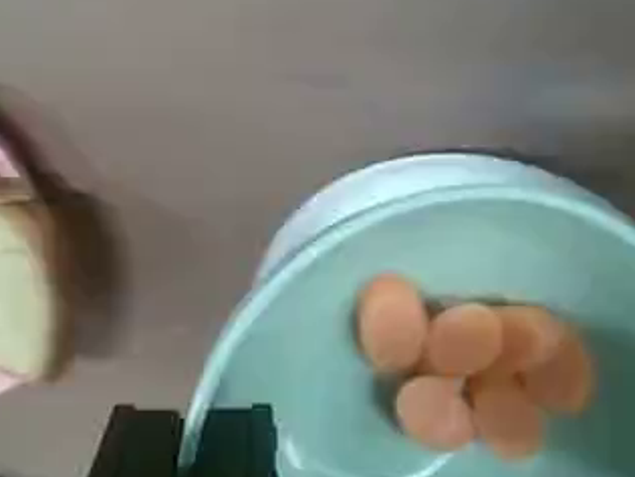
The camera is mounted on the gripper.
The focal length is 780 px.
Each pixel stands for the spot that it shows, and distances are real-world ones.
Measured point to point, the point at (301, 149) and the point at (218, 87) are 0.049 m apart.
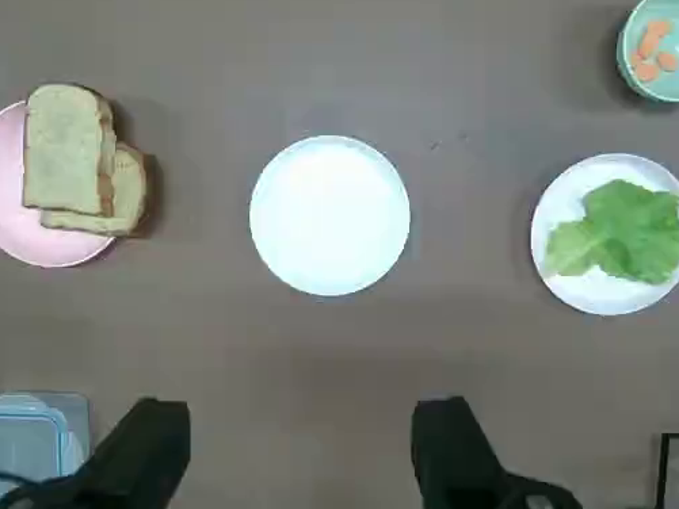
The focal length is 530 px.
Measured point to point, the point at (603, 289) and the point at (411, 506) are 0.356 m apart.
